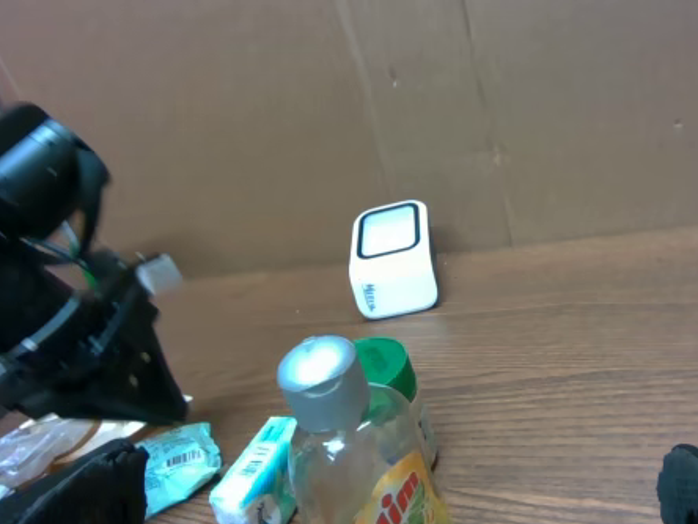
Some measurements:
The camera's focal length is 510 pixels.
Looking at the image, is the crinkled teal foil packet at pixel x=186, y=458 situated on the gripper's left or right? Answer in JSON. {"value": "left"}
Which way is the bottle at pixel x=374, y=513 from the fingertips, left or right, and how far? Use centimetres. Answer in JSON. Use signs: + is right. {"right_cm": -1.7}
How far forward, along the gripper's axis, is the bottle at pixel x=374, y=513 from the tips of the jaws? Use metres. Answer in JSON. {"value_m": 0.070}
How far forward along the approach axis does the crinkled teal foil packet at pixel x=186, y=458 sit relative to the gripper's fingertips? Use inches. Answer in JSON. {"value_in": 8.7}
